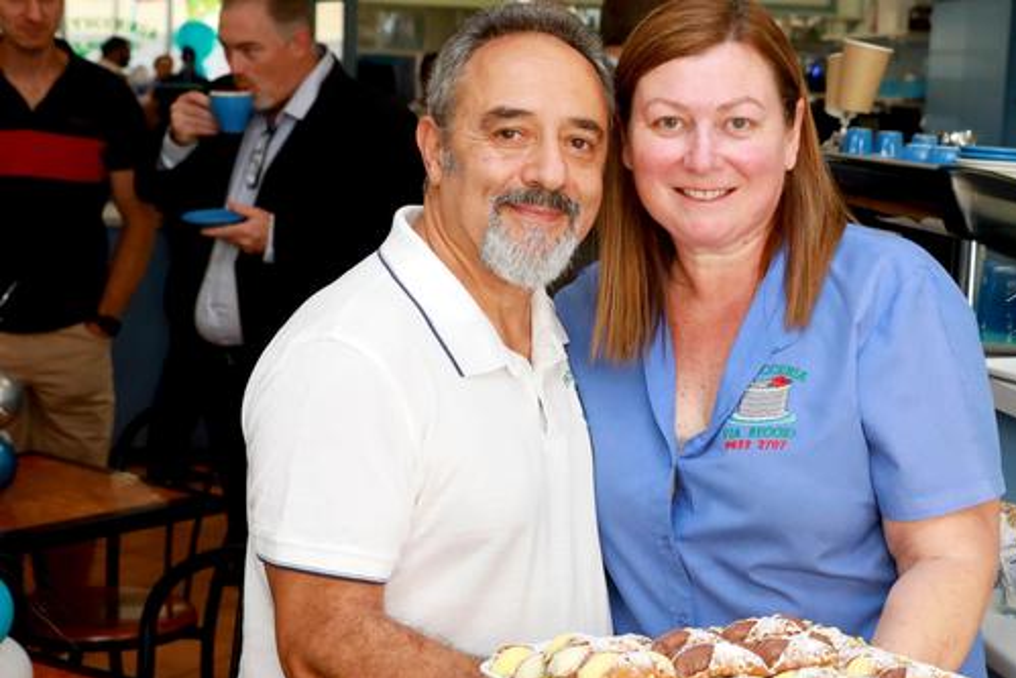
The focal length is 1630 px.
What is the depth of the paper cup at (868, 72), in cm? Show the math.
Edges: (869, 42), (852, 114)
Actual span ≈ 23.3 cm
Span in pixels = √((869 − 852)² + (114 − 42)²) = 74 px
Distance from the camera = focal length × actual span / span in pixels = 1630 × 23.3 / 74 = 513.2 cm
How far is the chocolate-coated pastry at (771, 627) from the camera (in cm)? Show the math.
Edges: (723, 637), (804, 619)
Actual span ≈ 8.2 cm
Span in pixels = √((804 − 723)² + (637 − 619)²) = 83 px
Distance from the camera = focal length × actual span / span in pixels = 1630 × 8.2 / 83 = 161.0 cm
